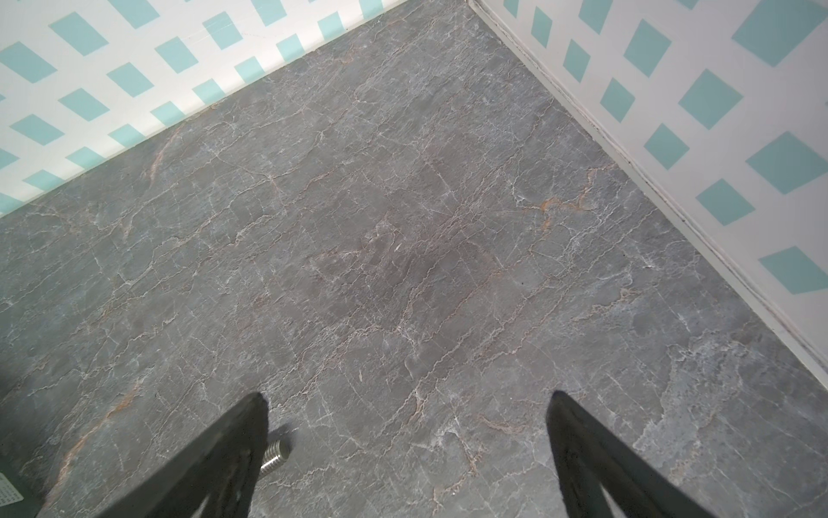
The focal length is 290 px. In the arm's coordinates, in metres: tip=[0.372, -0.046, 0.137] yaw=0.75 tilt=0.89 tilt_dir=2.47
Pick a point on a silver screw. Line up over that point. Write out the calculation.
Silver screw: pixel (275, 456)
Where the gripper would land: (436, 396)
Gap right in the image ≈ -0.115 m
Gap up in the image ≈ -0.036 m
Image right, in the arm's axes = (cos(yaw), sin(yaw)) = (cos(0.75), sin(0.75)) = (0.732, 0.682)
Image up, in the arm's axes = (-sin(yaw), cos(yaw)) = (-0.682, 0.732)
Move = gap right * image right + gap up * image up = -0.115 * (0.732, 0.682) + (-0.036) * (-0.682, 0.732) = (-0.060, -0.105) m
New position = tip + move = (0.372, -0.046) + (-0.060, -0.105) = (0.312, -0.151) m
Distance to move = sqrt((-0.060)^2 + (-0.105)^2) = 0.121 m
Already lined up (within 0.02 m)? 0.121 >= 0.02, so no
